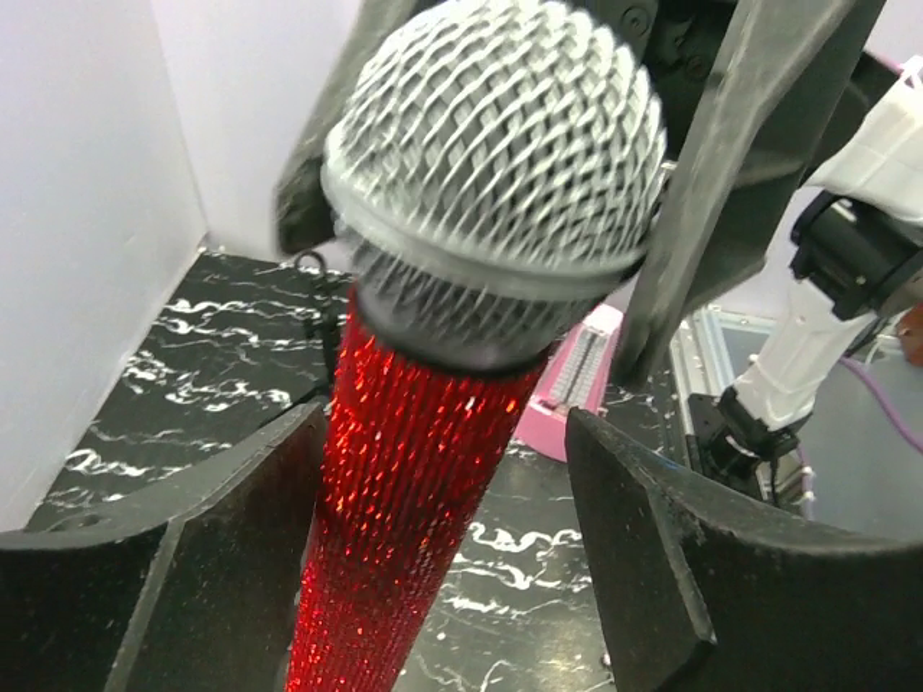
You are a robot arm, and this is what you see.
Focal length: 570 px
1. Which direction and how far sideways to align the fingertips with the microphone at <492, 173>? Reply in plain English.
0.3 inches right or so.
